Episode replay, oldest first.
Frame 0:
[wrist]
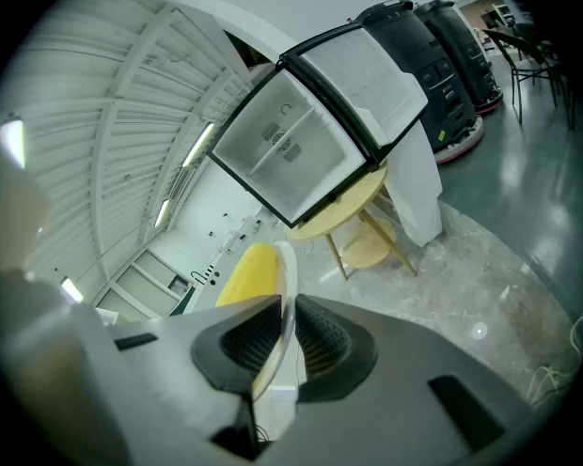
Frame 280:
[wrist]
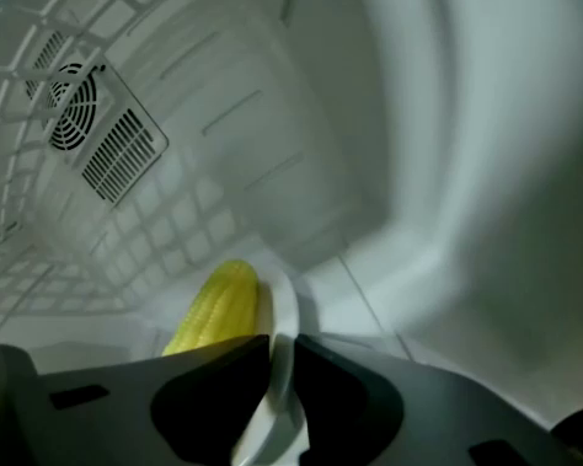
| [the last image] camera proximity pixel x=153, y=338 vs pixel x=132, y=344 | pixel x=132, y=344 |
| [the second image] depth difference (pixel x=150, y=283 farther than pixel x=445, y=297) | 11 centimetres |
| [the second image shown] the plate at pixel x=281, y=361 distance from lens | 10 centimetres |
